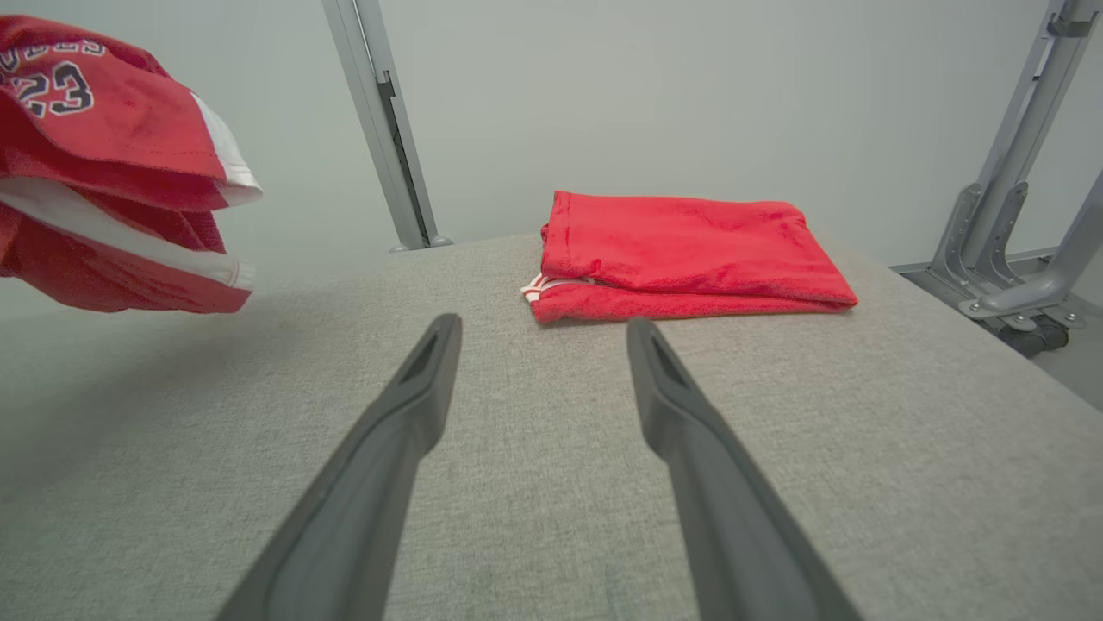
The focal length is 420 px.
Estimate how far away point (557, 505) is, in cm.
17.8
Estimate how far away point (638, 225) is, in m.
0.337
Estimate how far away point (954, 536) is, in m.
0.151
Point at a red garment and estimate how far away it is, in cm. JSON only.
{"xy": [649, 257], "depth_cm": 29.9}
